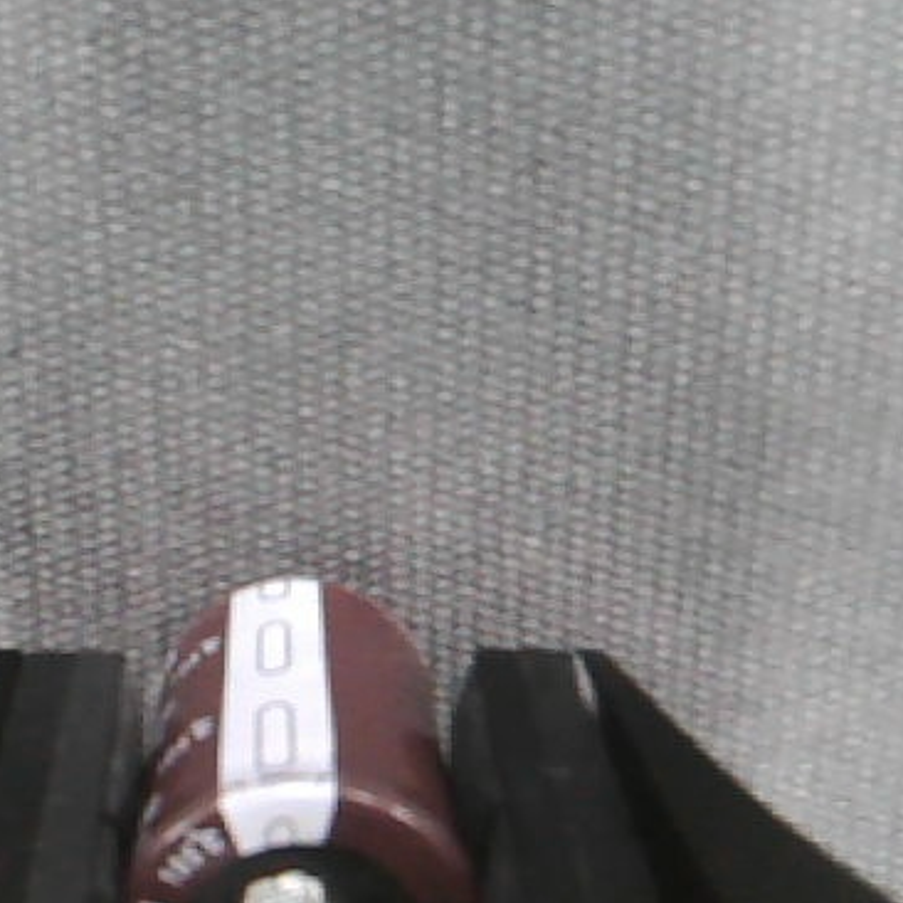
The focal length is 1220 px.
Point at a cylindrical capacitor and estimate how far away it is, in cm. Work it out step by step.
Position in the image: (302, 877)
Edge pixels: (144, 810), (450, 810)
Span in pixels = 450 - 144 = 306 px
Physical span ≈ 2.3 cm
Depth = focal length × physical span / span in pixels = 1220 × 2.3 / 306 = 9.2 cm
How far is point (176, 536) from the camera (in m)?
0.126
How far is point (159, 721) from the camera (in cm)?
10.7
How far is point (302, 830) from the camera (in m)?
0.087
